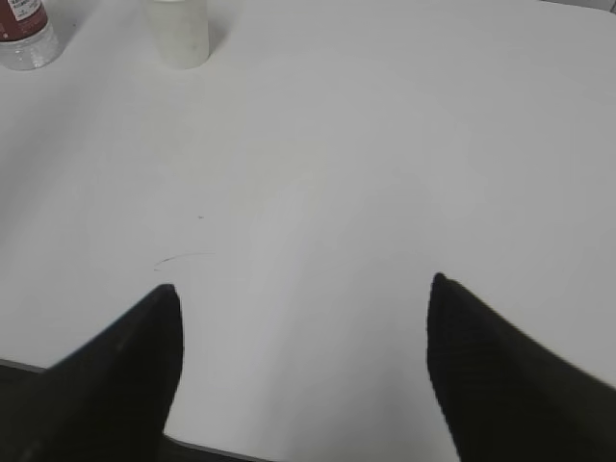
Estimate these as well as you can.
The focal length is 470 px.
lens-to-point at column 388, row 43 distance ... 0.552 m.
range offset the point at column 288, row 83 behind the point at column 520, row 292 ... 0.136 m.
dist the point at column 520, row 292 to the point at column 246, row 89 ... 0.320 m.
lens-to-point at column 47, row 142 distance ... 0.431 m.
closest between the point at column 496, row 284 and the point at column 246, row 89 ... The point at column 496, row 284.
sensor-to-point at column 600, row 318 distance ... 0.353 m.
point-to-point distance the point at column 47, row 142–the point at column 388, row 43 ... 0.374 m.
